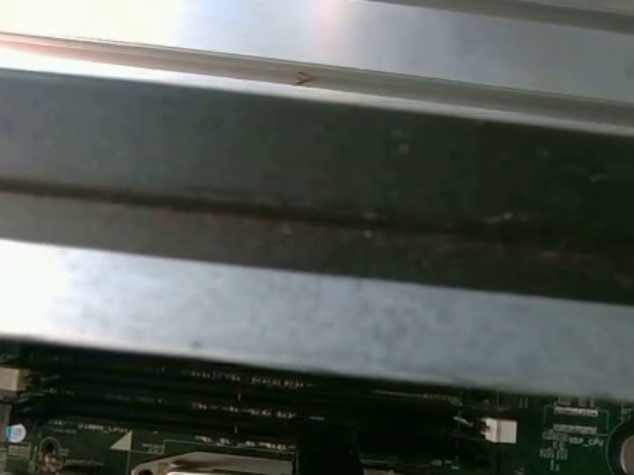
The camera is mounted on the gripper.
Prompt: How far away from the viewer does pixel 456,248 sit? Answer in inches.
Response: Roughly 1.6 inches from the viewpoint.

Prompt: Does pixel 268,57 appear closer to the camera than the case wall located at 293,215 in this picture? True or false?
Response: False

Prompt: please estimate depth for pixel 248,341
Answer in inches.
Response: I'd say 1.5 inches.

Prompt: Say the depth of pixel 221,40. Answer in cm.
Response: I'd say 22.1 centimetres.

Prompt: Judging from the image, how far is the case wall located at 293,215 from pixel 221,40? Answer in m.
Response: Roughly 0.202 metres in a straight line.

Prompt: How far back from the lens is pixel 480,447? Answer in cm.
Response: It's about 17.8 centimetres away.

